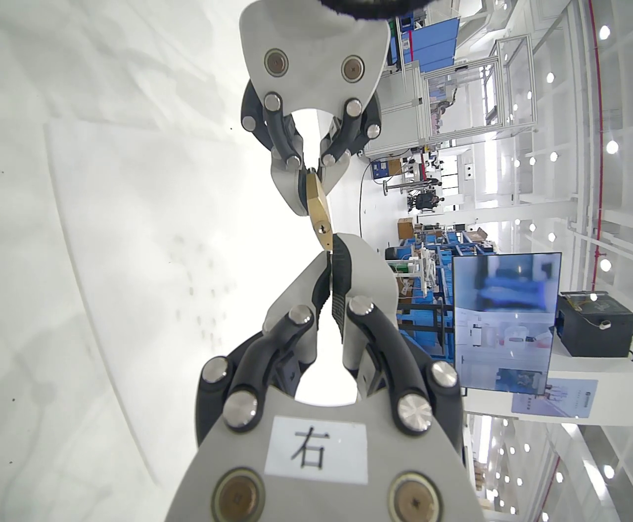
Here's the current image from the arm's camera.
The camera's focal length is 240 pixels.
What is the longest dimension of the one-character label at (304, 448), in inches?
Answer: Best guess, 1.0 in.
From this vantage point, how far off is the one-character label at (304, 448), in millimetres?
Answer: Roughly 56 mm.
